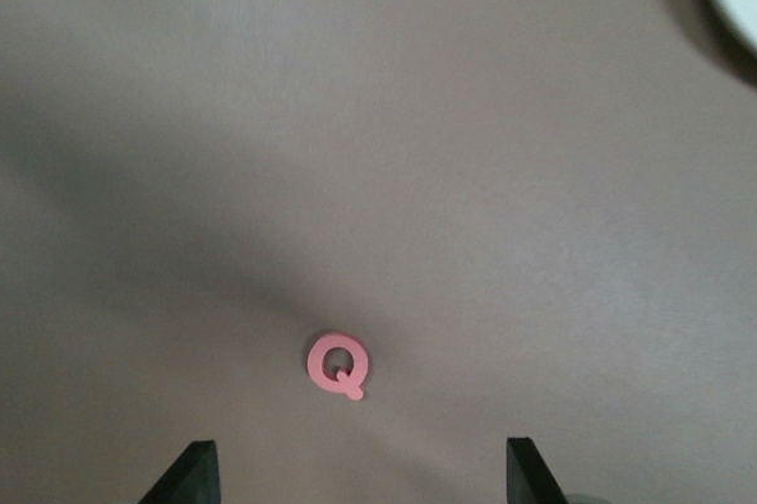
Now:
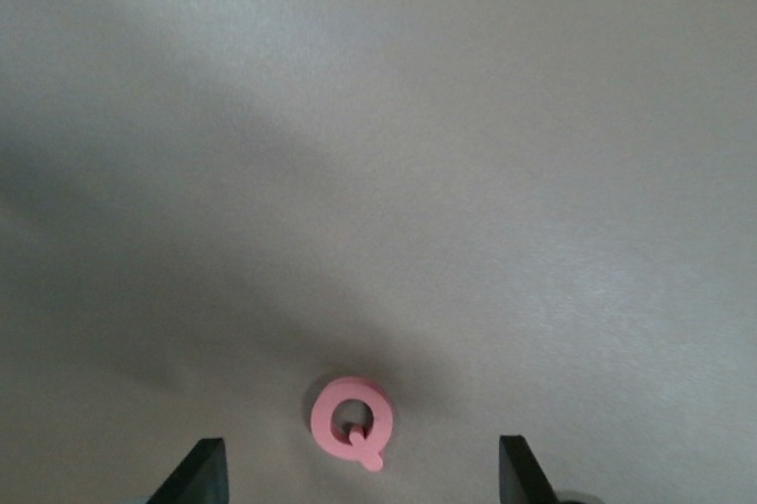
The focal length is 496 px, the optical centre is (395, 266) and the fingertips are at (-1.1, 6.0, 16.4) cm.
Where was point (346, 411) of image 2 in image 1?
[334, 357]
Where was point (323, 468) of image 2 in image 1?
[315, 399]
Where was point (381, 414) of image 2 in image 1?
[359, 357]
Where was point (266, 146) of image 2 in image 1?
[260, 165]
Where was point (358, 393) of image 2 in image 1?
[342, 343]
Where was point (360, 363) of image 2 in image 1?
[343, 320]
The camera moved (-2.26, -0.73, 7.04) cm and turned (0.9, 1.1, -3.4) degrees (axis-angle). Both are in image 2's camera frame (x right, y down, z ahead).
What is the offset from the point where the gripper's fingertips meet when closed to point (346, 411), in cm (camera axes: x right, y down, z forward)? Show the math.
Match in image 1: (334, 357)
Lens distortion: small
Corrected for the turn = (334, 357) rotated by (-0.9, -1.1, 3.4) degrees = (319, 361)
Shift in y = 361 - 411 = -50 px
Pixels from centre = 361 - 266 = 95 px
Depth = (focal length · move down - pixels from centre · move ahead) / shift = (496 · (-0.73) - 95 · 7.04) / (-50) = (-362.08 - 668.8) / (-50) = -1030.88 / (-50) = 20.6 cm
Right of the camera = (x - centre x) · depth / focal length = (346 - 395) · 20.6 / 496 = -2.0 cm
Down from the camera = (y - centre y) · depth / focal length = (411 - 266) · 20.6 / 496 = 6.0 cm
From the fingertips = (right, down, depth) - fingertips = (-2.0, 6.0, 20.6) - (-1.1, 6.0, 16.4) = (-0.9, 0.0, 4.2) cm
Would closing now pinch that exact spot? no
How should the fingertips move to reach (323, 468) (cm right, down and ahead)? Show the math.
Match in image 1: (315, 399)
Lens distortion: small
Corrected for the turn = (315, 399) rotated by (-0.9, -1.1, 3.4) degrees = (297, 403)
Shift in y = 403 - 468 = -65 px
Pixels from centre = 403 - 266 = 137 px
Depth = (focal length · move down - pixels from centre · move ahead) / shift = (496 · (-0.73) - 137 · 7.04) / (-65) = (-362.08 - 964.48) / (-65) = -1326.56 / (-65) = 20.4 cm
Right of the camera = (x - centre x) · depth / focal length = (323 - 395) · 20.4 / 496 = -3.0 cm
Down from the camera = (y - centre y) · depth / focal length = (468 - 266) · 20.4 / 496 = 8.3 cm
From the fingertips = (right, down, depth) - fingertips = (-3.0, 8.3, 20.4) - (-1.1, 6.0, 16.4) = (-1.9, 2.3, 4.0) cm
Would closing now pinch that exact spot? no
